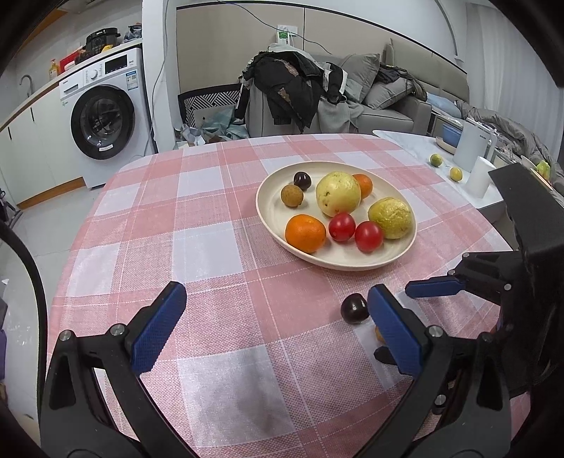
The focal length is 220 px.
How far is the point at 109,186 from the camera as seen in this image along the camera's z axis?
318 mm

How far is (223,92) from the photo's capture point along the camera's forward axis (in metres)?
1.470

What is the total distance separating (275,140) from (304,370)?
0.430 m

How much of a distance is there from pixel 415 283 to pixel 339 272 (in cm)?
7.7

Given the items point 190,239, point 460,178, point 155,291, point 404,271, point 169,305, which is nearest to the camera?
point 169,305

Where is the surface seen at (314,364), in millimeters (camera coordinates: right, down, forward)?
(29, 109, 137)

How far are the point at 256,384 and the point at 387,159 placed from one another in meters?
0.461

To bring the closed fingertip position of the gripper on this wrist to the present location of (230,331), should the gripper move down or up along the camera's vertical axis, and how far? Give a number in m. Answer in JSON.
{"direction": "down", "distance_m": 0.054}

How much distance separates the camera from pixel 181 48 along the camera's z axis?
1140mm

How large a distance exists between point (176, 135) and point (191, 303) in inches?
51.30

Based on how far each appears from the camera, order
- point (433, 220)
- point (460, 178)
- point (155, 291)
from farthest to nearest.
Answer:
point (460, 178) > point (433, 220) > point (155, 291)

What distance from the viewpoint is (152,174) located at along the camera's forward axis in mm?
344

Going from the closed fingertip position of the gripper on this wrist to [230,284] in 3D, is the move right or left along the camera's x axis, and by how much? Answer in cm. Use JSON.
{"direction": "left", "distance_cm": 4.2}

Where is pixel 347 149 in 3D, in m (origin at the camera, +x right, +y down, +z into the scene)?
(0.153, -0.153, 0.431)

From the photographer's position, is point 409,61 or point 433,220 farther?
point 409,61

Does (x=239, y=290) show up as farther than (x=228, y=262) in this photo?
No

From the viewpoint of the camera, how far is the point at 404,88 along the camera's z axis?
3.795ft

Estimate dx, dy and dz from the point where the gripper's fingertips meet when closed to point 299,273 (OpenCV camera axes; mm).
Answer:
(22, 15, 71)

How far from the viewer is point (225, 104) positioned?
60.66 inches

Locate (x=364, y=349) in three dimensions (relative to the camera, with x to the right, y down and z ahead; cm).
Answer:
(7.2, 10.4, 14.3)

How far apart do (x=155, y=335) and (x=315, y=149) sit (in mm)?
422

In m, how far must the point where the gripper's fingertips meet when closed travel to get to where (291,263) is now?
0.082

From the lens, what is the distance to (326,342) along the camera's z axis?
15.0cm

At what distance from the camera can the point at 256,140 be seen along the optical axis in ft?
1.474

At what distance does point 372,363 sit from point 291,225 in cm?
14.5

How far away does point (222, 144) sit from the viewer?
1.427 ft
